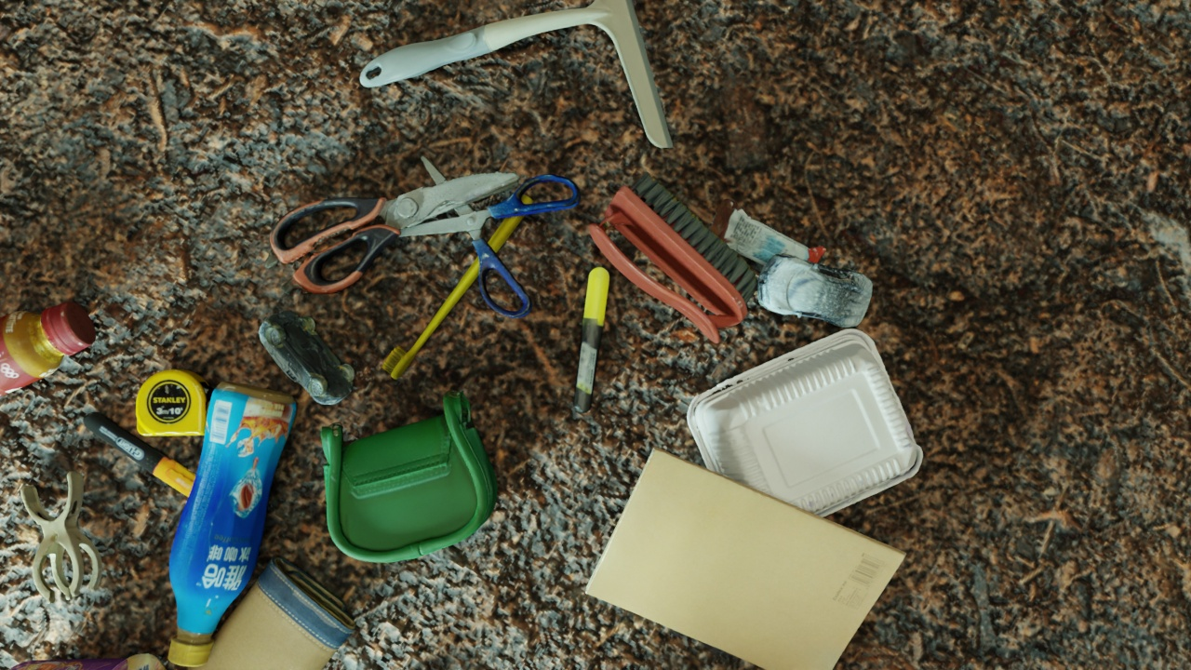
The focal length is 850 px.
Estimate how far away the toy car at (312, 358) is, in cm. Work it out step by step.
Edge pixels: (271, 314), (342, 400)
Physical span across the view ~ 9.1 cm
Span in pixels = sqrt((342 - 271)**2 + (400 - 314)**2) = 112 px
Depth = focal length * physical span / span in pixels = 850 * 9.1 / 112 = 69.1 cm
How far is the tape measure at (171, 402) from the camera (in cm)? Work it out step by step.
Edge pixels: (135, 402), (207, 402)
Physical span across the view ~ 5.9 cm
Span in pixels = 207 - 135 = 72 px
Depth = focal length * physical span / span in pixels = 850 * 5.9 / 72 = 69.7 cm
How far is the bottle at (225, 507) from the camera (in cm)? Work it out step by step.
Edge pixels: (257, 389), (185, 667)
Physical span across the view ~ 22.8 cm
Span in pixels = sqrt((257 - 185)**2 + (667 - 389)**2) = 287 px
Depth = focal length * physical span / span in pixels = 850 * 22.8 / 287 = 67.5 cm
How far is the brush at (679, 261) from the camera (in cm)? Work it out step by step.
Edge pixels: (611, 200), (743, 319)
Physical span across the view ~ 14.6 cm
Span in pixels = sqrt((743 - 611)**2 + (319 - 200)**2) = 178 px
Depth = focal length * physical span / span in pixels = 850 * 14.6 / 178 = 69.7 cm
